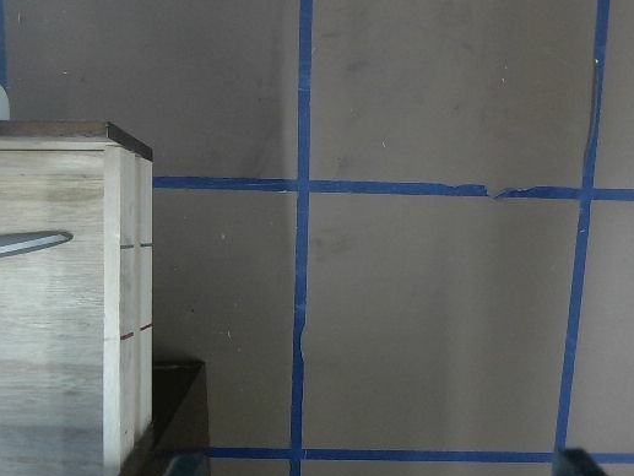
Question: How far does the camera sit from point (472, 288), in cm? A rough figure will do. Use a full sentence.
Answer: The distance from the camera to point (472, 288) is 48 centimeters.

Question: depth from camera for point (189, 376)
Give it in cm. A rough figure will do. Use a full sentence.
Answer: The distance between the camera and point (189, 376) comes out to 46 centimeters.

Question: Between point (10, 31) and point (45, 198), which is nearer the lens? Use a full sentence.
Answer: Point (45, 198) and point (10, 31) differ in depth, and the closer of them is point (45, 198).

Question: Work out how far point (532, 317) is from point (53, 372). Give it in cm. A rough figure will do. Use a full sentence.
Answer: Going straight from point (532, 317) to point (53, 372) covers 38 centimeters.

